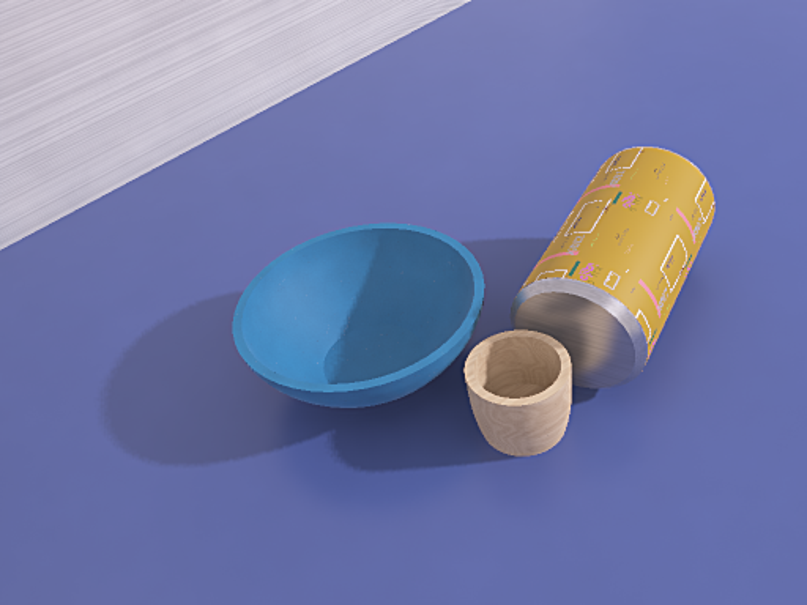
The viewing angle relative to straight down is 50 deg.
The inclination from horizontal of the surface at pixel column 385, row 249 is 63 deg.
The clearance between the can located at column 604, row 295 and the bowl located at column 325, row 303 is 1.4 cm.
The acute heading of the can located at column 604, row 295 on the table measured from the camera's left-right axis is 60 deg.
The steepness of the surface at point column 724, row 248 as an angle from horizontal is 0 deg.
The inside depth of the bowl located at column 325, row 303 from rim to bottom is 4.2 cm.
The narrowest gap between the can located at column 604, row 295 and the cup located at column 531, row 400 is 0.4 cm.
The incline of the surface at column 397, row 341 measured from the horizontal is 0 deg.
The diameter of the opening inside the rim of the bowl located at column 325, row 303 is 11.7 cm.
